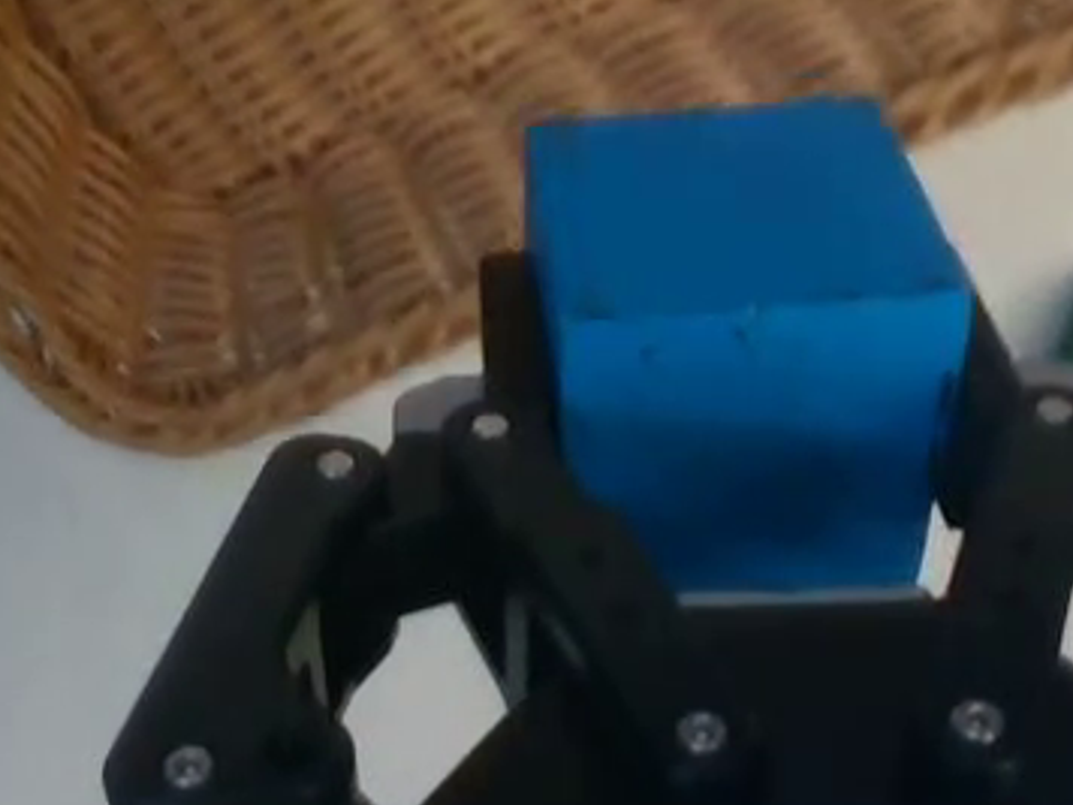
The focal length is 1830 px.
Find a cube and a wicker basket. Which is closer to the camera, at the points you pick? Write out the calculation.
Cube: at (742, 336), depth ≈ 18.8 cm
Wicker basket: at (137, 200), depth ≈ 40.6 cm
Comparison: 18.8 < 40.6
Closer to the camera: cube
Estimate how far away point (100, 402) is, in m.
0.384
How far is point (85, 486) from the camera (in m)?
0.480
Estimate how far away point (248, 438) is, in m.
0.394
